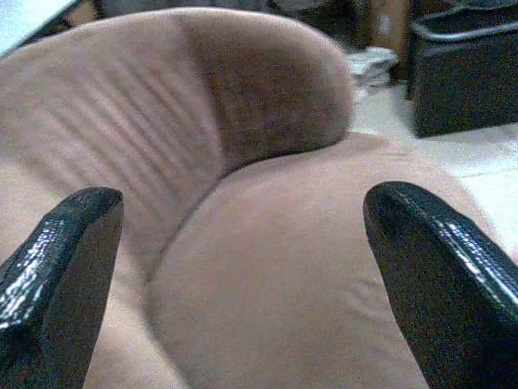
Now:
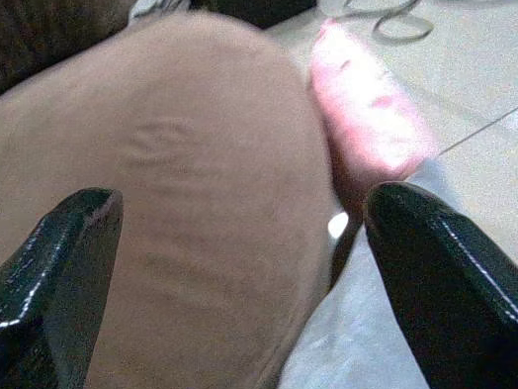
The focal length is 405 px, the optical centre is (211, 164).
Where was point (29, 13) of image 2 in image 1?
[277, 121]
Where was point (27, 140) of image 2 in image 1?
[265, 242]
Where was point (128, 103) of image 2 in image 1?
[350, 247]
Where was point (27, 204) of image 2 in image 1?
[267, 307]
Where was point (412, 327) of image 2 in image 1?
on the gripper
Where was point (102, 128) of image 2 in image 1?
[328, 263]
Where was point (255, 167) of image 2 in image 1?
hidden
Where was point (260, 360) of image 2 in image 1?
out of view
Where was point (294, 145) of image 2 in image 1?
hidden
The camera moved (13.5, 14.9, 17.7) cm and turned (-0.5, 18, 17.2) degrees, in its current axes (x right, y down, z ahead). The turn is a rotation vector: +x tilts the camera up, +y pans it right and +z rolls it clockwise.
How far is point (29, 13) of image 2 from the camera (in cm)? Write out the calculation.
In image 1: (277, 121)
Lens distortion: small
With the camera's turn undone = (277, 121) rotated by (0.5, -18, -17.2) degrees = (134, 119)
Shift in y = 119 - 13 = 106 px
Pixels from centre = 119 - 164 = -45 px
Depth = (focal length × move down - pixels from centre × move ahead) / shift = (405 × 14.9 - (-45) × 17.7) / 106 = (6034.5 - (-796.5)) / 106 = 6831 / 106 = 64.4 cm
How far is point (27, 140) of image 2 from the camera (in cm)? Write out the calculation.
In image 1: (265, 242)
Lens distortion: small
With the camera's turn undone = (265, 242) rotated by (0.5, -18, -17.2) degrees = (159, 238)
Shift in x = 159 - 27 = 132 px
Pixels from centre = 159 - 211 = -52 px
Depth = (focal length × move right - pixels from centre × move ahead) / shift = (405 × 13.5 - (-52) × 17.7) / 132 = (5467.5 - (-920.4)) / 132 = 6387.9 / 132 = 48.4 cm
